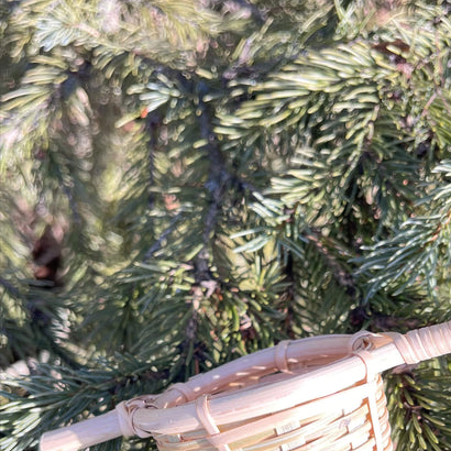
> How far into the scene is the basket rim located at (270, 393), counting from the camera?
270 mm
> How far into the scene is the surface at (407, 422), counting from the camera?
317 mm
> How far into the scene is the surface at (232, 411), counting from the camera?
273 mm
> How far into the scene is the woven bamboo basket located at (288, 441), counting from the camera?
276 mm
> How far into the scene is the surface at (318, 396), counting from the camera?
271 mm
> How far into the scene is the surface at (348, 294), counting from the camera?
353 mm
